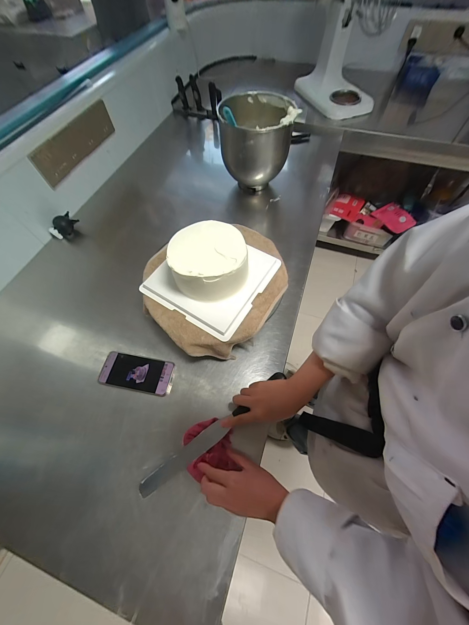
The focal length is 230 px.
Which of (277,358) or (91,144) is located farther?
(91,144)

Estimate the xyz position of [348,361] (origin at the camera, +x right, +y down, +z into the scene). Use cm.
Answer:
(16.8, 7.2, 33.9)

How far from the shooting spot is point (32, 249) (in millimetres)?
694

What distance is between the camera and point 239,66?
117.1cm

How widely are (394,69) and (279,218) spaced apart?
1189 millimetres

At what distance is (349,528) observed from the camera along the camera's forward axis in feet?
0.95

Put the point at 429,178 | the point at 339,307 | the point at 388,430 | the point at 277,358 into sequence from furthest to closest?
1. the point at 429,178
2. the point at 277,358
3. the point at 339,307
4. the point at 388,430

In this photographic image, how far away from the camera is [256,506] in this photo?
0.35 metres

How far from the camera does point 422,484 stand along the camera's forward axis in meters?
0.19

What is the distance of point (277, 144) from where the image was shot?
65.0 cm

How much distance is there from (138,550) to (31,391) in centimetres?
75.9

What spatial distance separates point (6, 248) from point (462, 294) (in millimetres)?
950

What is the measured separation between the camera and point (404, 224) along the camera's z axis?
128.7cm

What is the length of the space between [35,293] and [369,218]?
164.4 centimetres

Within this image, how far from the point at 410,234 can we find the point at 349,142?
101.3 centimetres

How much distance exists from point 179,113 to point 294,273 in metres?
1.02

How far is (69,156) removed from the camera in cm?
70.4

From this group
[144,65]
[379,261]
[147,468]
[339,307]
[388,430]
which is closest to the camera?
[388,430]

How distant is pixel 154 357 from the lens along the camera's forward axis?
1.757 ft

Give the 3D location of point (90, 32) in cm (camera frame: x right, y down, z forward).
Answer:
(-81.8, -159.1, 131.5)

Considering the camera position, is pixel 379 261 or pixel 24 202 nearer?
pixel 379 261

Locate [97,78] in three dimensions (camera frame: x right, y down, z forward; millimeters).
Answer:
(-444, -758, 748)
